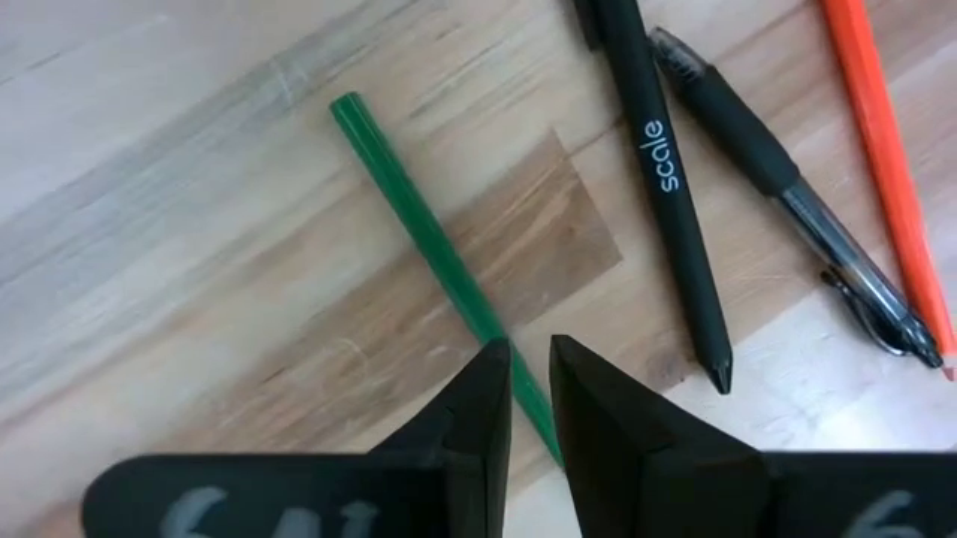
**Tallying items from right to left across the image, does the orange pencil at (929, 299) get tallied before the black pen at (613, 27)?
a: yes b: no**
a

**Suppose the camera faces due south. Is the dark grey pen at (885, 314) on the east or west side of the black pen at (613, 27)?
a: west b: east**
a

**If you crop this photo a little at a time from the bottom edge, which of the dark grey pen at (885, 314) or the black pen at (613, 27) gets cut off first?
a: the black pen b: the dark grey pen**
b

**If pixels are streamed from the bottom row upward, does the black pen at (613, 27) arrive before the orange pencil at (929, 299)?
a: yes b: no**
b

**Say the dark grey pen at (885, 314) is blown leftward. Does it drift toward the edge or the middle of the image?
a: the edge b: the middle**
b

